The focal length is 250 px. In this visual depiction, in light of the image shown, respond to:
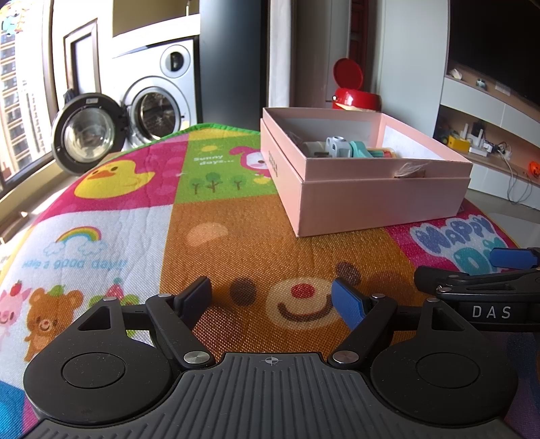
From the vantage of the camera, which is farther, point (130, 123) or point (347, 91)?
point (130, 123)

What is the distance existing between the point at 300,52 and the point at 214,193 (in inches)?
49.16

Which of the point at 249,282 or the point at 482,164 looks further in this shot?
the point at 482,164

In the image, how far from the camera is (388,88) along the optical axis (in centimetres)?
129.4

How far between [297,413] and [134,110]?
63.75 inches

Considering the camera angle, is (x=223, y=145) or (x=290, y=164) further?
(x=223, y=145)

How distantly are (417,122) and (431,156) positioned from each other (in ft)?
4.73

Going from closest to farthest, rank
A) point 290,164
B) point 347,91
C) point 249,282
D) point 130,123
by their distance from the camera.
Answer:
point 249,282 → point 290,164 → point 347,91 → point 130,123

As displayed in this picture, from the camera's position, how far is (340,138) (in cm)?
28.0

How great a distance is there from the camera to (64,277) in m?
0.15

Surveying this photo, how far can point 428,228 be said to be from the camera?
0.22 meters

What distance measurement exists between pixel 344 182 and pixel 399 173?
0.05m

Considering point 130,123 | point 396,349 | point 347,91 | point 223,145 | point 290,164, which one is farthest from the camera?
point 130,123

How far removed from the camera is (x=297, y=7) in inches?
37.97

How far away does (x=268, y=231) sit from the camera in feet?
0.71

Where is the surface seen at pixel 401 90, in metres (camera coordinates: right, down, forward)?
(0.820, -0.827, 1.271)

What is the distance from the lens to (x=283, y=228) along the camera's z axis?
218 mm

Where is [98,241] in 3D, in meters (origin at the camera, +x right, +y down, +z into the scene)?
(-0.158, 0.018, 0.192)

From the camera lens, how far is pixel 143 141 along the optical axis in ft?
4.46

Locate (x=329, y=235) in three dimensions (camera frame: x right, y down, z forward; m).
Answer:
(0.050, 0.011, 0.210)

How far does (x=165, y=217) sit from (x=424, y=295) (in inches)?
9.20

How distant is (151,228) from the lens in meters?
0.21

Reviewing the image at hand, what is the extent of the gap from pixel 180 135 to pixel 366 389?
45.2 centimetres
